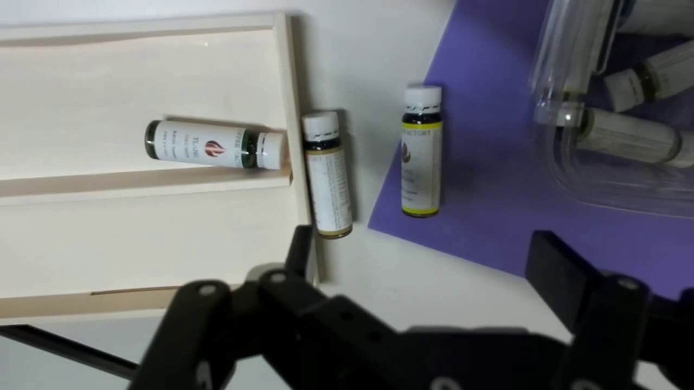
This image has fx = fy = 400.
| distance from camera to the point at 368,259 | 11.2 in |
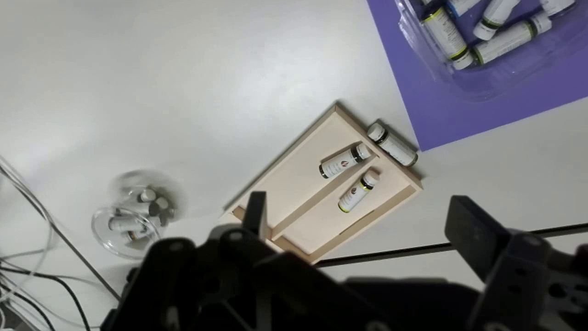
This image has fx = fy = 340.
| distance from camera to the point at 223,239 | 4.5 in |
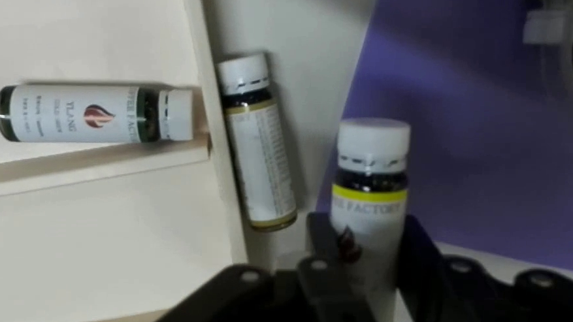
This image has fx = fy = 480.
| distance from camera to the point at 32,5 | 7.9 in |
